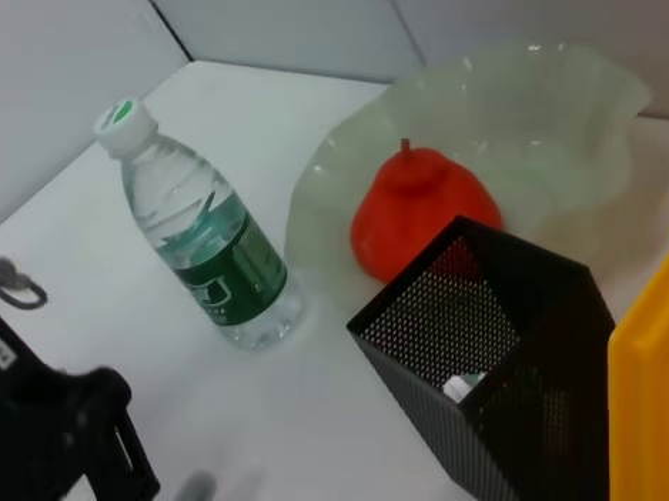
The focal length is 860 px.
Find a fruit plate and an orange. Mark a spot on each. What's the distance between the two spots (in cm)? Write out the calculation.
Fruit plate: at (537, 110), depth ~ 54.7 cm
Orange: at (420, 214), depth ~ 48.4 cm
Gap across the image ~ 10.5 cm
Depth gap = 54.7 - 48.4 = 6.3 cm
Total distance = sqrt(gap across the image**2 + depth gap**2) = sqrt(10.5**2 + 6.3**2) = 12.2 cm
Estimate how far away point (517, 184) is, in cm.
53.8
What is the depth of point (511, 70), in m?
0.56
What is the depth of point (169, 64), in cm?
100.1
